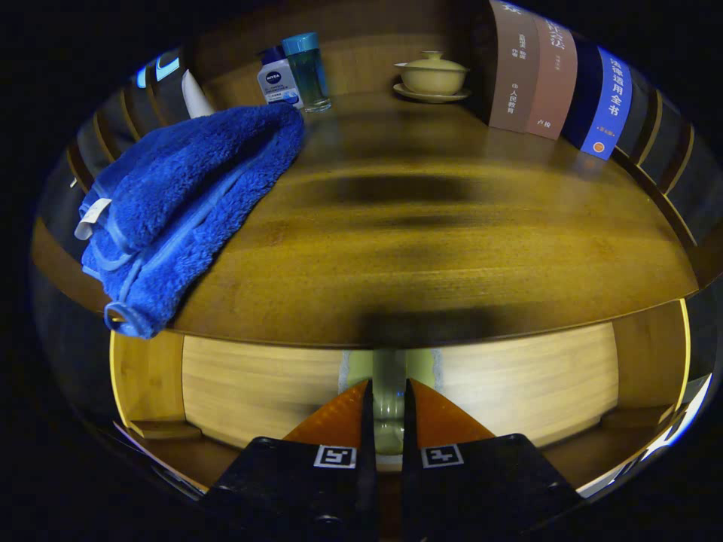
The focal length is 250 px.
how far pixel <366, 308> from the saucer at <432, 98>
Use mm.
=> 248 mm.
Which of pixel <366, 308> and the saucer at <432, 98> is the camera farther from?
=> The saucer at <432, 98>.
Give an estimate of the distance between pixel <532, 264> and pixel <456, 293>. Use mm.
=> 41 mm.
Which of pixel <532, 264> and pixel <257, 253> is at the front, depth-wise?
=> Pixel <532, 264>.
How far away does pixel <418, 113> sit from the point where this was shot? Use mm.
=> 184 mm.
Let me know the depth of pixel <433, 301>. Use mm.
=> 93 mm.
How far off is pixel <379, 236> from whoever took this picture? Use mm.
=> 113 mm.
